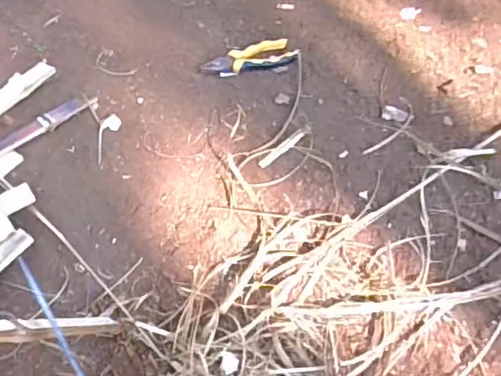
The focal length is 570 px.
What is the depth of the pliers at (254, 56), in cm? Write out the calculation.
Edge pixels: (200, 69), (298, 50)
Real span parallel to the image plane ≈ 16.7 cm
Span in the image = √((298 − 200)² + (69 − 50)²) = 100 px
Depth = focal length × real span / span in the image = 570 × 16.7 / 100 = 95.2 cm
